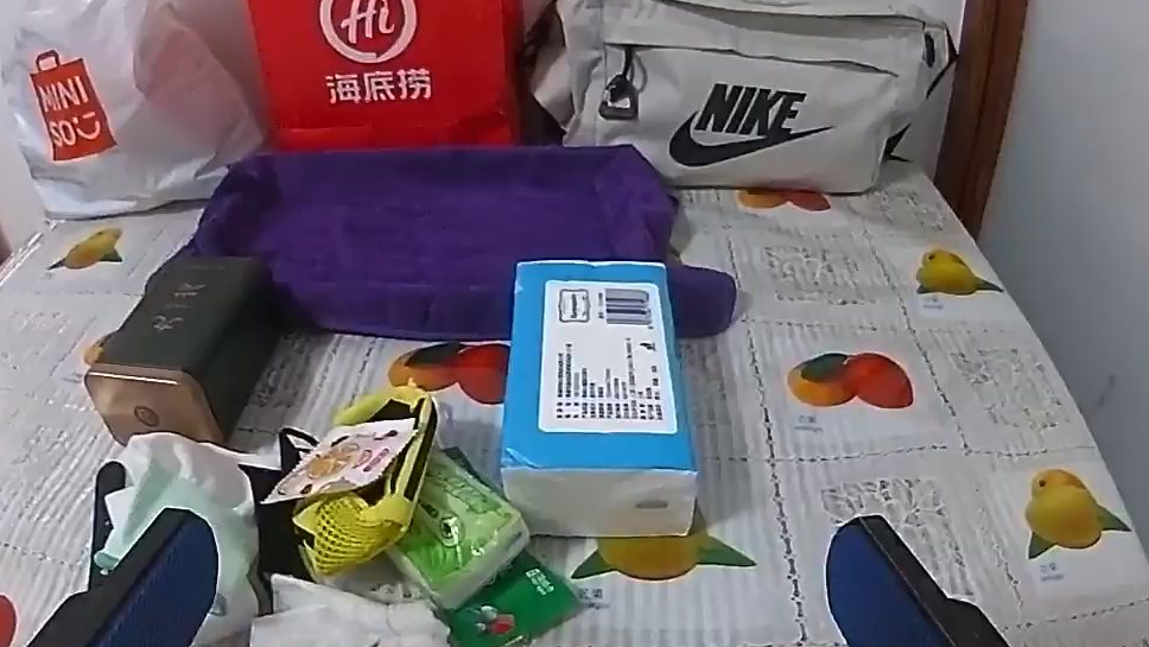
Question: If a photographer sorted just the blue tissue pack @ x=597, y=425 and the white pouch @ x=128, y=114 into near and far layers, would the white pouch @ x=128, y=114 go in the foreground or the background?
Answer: the background

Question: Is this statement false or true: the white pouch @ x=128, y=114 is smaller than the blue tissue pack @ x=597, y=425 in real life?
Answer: false

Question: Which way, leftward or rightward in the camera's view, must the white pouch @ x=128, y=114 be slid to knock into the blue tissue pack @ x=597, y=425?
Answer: rightward

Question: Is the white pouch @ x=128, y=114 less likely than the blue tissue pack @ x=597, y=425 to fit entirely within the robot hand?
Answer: yes

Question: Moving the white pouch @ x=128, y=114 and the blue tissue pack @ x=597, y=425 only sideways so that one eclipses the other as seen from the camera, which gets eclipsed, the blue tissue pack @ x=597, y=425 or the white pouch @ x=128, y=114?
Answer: the white pouch

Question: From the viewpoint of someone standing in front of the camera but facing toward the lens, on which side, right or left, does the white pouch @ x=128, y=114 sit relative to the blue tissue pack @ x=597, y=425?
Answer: right

